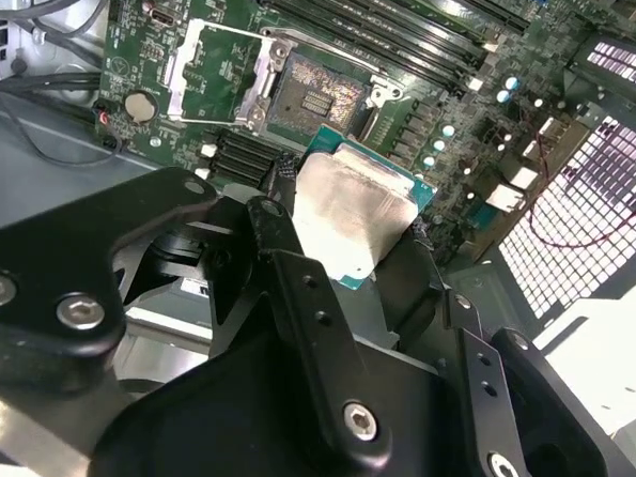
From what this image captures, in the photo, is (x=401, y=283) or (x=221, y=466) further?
(x=401, y=283)

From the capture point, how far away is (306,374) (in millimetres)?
66

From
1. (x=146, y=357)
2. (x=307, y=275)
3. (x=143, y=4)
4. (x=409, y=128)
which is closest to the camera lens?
(x=307, y=275)

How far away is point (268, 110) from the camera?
0.295m

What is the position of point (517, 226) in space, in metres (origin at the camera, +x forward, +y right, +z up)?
(0.306, 0.144, 0.009)

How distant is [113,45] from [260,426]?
0.291 m

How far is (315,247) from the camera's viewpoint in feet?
0.484

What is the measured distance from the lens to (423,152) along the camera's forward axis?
1.030ft

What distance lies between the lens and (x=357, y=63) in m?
0.278

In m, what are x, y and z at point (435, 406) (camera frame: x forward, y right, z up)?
(0.080, 0.022, -0.032)

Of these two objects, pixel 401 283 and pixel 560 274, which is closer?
pixel 401 283

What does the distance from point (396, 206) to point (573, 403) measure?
0.246 ft

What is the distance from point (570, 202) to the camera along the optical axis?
26.5cm

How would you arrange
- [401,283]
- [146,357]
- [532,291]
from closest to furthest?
[401,283]
[532,291]
[146,357]

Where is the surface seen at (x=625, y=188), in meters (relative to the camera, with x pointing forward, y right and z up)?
(0.230, 0.168, 0.027)

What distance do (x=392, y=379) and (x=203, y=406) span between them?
0.037 metres

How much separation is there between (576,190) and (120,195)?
0.269 metres

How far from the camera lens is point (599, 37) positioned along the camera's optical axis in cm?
25.7

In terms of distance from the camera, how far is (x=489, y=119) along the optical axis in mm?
299

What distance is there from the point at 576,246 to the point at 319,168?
0.189 m

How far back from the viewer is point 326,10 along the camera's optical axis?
10.20 inches

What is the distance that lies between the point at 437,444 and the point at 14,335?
6.6 centimetres
